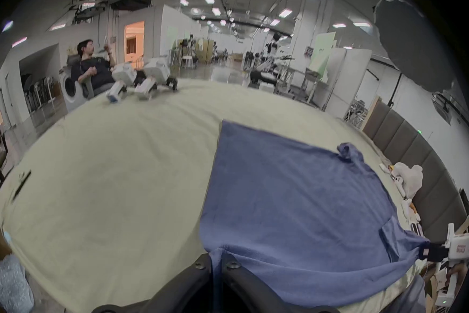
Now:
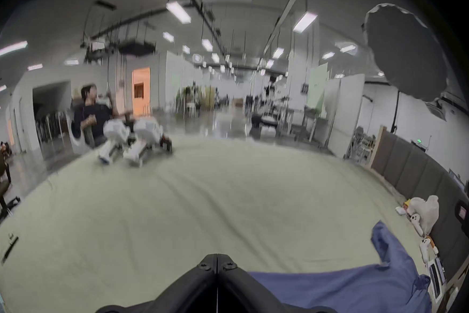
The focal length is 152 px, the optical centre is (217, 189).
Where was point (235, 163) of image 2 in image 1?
[230, 100]
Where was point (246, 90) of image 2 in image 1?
[246, 46]
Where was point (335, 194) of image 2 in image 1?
[315, 133]
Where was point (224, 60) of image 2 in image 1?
[225, 15]
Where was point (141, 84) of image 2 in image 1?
[134, 38]
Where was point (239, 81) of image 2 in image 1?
[240, 36]
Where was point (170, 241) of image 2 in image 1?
[181, 137]
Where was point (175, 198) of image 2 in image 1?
[183, 116]
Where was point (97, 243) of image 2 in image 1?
[122, 144]
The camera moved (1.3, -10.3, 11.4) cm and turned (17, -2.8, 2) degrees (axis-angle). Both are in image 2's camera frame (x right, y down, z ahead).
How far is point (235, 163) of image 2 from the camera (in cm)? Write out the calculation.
Same point in image 1: (230, 100)
Lens distortion: too large to triangulate
Depth by eye ≈ 53.0 cm
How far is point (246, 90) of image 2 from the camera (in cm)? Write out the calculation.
Same point in image 1: (246, 46)
Lens distortion: too large to triangulate
Depth by eye ≈ 560.8 cm
